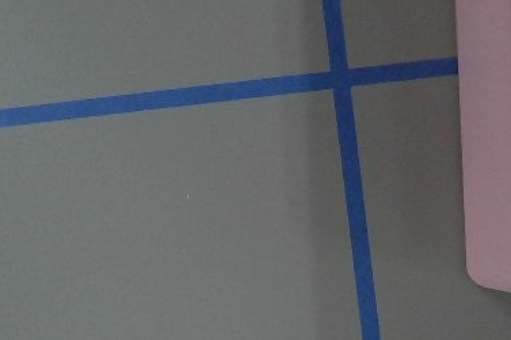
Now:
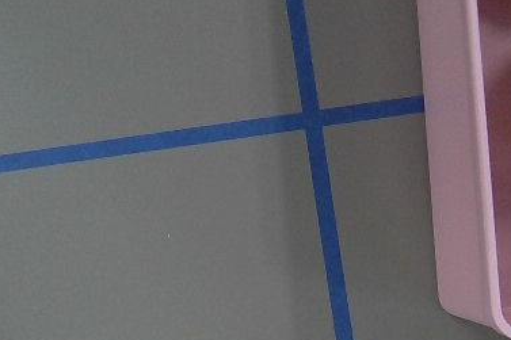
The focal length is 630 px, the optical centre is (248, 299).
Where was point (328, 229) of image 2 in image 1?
[354, 194]
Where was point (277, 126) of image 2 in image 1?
[304, 85]
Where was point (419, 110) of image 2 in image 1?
[451, 71]
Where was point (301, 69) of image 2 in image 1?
[331, 26]
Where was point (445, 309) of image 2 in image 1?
[473, 280]
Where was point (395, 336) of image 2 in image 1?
[420, 307]
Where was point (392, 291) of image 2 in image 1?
[418, 261]
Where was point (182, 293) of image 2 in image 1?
[200, 256]
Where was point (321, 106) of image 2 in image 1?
[350, 65]
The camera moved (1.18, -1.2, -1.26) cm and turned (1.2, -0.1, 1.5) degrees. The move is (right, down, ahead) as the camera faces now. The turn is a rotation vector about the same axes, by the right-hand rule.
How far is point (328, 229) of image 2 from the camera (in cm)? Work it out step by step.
Match in image 1: (354, 194)
Lens distortion: small
With the camera's turn undone = (354, 194) rotated by (-1.2, 0.1, -1.5) degrees = (352, 205)
Parallax in x = 352 - 328 = 24 px
Pixels from centre = 352 - 248 = 104 px
Depth = (focal length × move right - pixels from centre × move ahead) / parallax = (630 × 1.18 - 104 × (-1.26)) / 24 = (743.4 - (-131.04)) / 24 = 874.44 / 24 = 36.4 cm
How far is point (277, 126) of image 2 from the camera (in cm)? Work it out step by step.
Match in image 1: (304, 85)
Lens distortion: small
With the camera's turn undone = (304, 85) rotated by (-1.2, 0.1, -1.5) degrees = (299, 98)
Parallax in y = 98 - 126 = -28 px
Pixels from centre = 98 - 299 = -201 px
Depth = (focal length × move down - pixels from centre × move ahead) / parallax = (630 × (-1.2) - (-201) × (-1.26)) / (-28) = (-756 - 253.26) / (-28) = -1009.26 / (-28) = 36.0 cm
